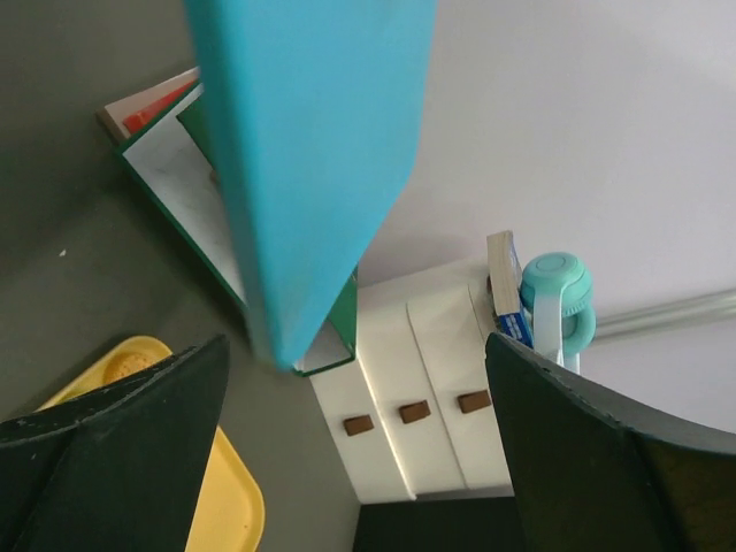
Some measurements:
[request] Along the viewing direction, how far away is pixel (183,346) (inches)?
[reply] Pixel (183,346) appears at a camera distance of 15.9 in.
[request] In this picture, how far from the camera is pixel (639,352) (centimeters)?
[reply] Measured from the camera, pixel (639,352) is 75.2 cm away.
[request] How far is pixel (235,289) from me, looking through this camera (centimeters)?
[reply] The camera sees pixel (235,289) at a depth of 42.9 cm.
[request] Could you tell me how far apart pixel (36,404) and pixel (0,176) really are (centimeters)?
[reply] Straight-line distance, pixel (36,404) to pixel (0,176): 15.2 cm.
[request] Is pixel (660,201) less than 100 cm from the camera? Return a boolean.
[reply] True
